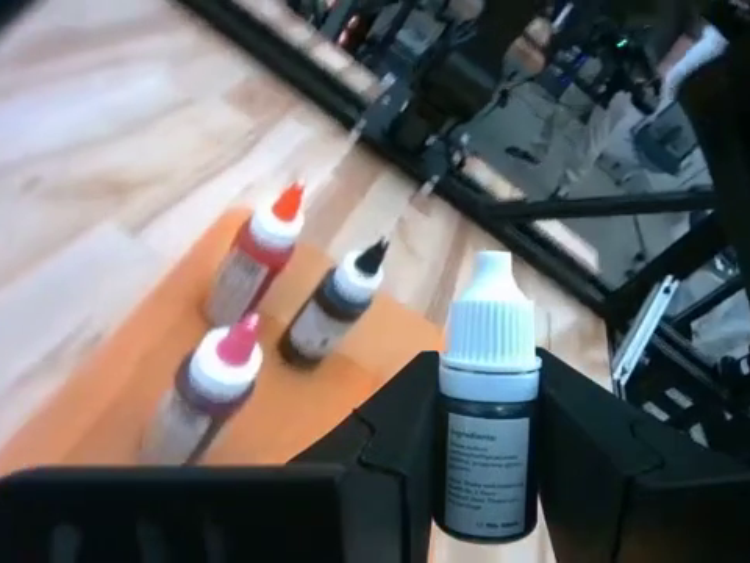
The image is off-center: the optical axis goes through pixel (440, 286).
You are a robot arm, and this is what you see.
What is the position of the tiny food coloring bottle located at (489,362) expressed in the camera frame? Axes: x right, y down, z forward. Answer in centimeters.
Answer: (0.8, 1.3, 8.5)
